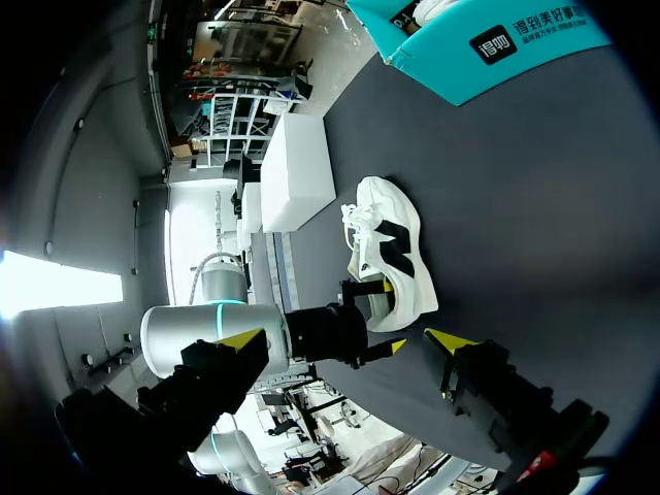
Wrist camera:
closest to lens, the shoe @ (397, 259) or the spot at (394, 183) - The shoe @ (397, 259)
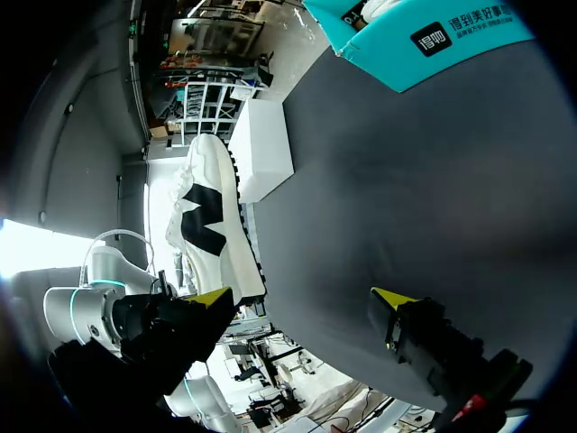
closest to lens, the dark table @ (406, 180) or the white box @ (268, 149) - The dark table
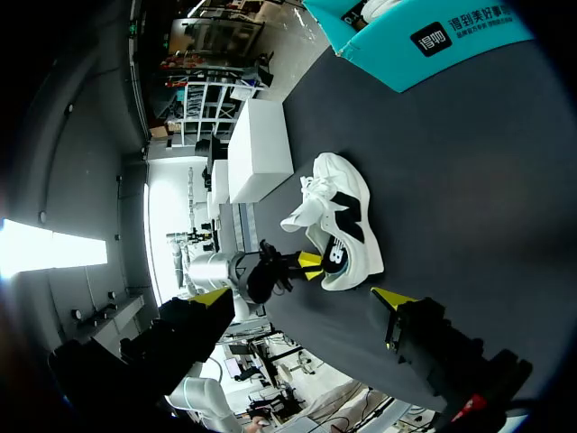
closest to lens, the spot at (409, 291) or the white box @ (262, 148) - The spot at (409, 291)
